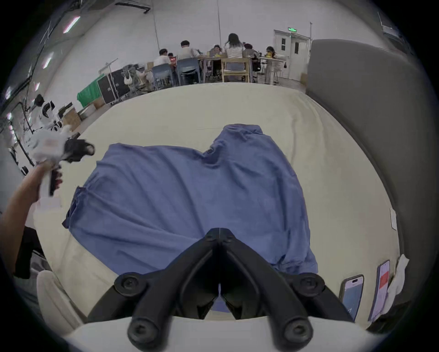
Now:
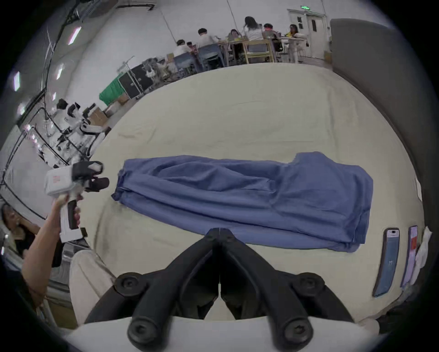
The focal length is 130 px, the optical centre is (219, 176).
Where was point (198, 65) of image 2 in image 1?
[175, 78]
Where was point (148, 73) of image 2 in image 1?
[126, 79]
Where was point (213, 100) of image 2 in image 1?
[165, 124]
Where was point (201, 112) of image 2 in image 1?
[149, 137]
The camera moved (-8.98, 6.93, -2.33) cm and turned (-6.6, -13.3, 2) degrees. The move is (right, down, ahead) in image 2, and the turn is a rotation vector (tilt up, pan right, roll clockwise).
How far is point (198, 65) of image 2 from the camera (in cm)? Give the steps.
In image 1: (175, 78)
Lens distortion: too large to triangulate
Depth by eye ≈ 256.3 cm
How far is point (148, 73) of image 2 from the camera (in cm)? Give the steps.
In image 1: (126, 79)
Lens distortion: too large to triangulate
Depth by eye ≈ 255.3 cm
